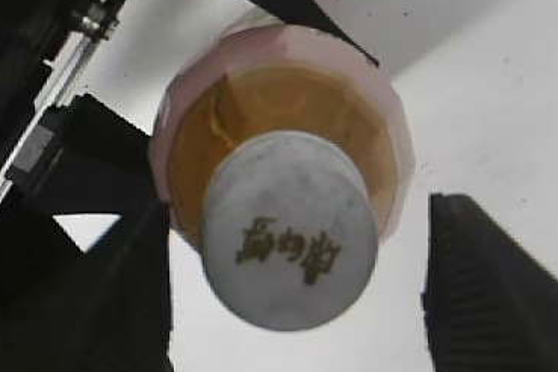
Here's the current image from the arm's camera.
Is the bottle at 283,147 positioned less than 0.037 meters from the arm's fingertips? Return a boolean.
true
